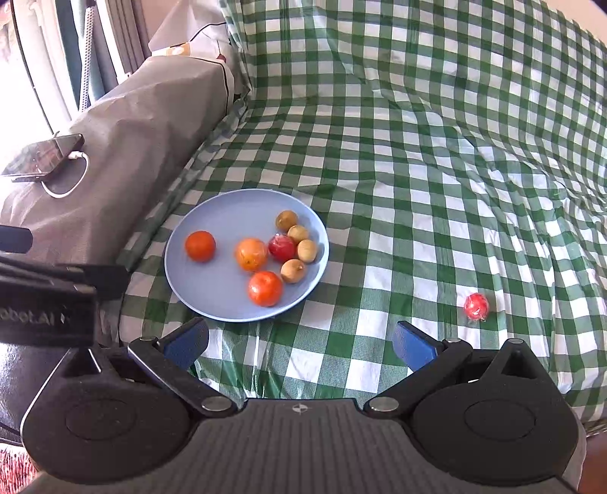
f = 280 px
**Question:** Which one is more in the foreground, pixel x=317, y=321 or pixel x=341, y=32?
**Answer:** The nearer one is pixel x=317, y=321.

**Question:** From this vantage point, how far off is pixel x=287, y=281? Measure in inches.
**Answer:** Pixel x=287, y=281 sits about 12.2 inches away.

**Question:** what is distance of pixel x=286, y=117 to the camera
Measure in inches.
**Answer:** 21.8 inches from the camera.

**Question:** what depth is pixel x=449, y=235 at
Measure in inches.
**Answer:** It's roughly 14.5 inches from the lens.

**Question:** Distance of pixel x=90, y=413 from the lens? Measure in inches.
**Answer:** It's about 1.7 inches away.

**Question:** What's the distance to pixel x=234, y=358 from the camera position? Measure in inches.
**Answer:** The camera is 10.6 inches from pixel x=234, y=358.

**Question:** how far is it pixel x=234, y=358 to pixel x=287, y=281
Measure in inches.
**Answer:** Roughly 4.0 inches.

